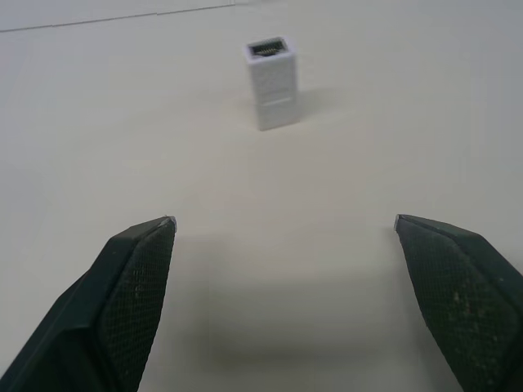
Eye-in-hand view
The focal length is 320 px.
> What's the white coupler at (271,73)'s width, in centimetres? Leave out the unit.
1.7
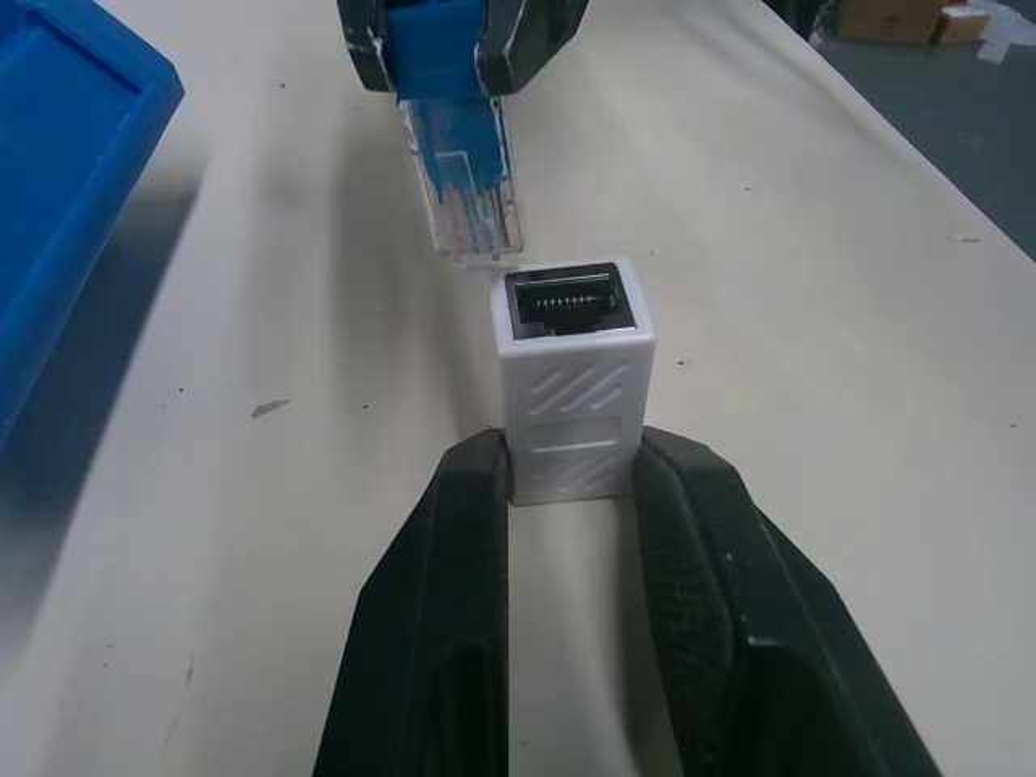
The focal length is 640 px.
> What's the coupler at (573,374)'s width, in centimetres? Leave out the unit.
1.9
